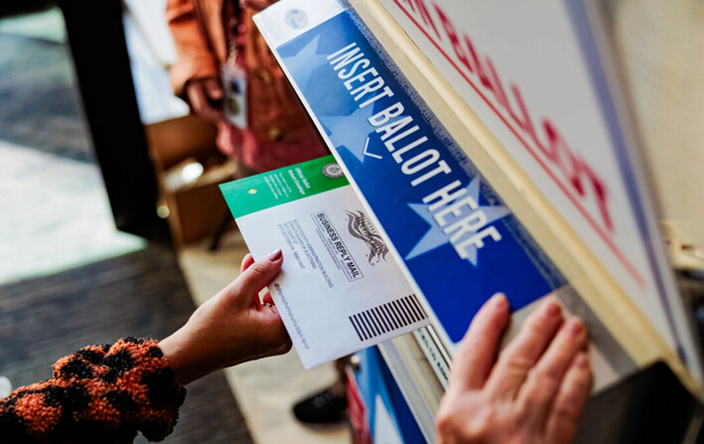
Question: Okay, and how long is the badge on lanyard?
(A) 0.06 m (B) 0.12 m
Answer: B

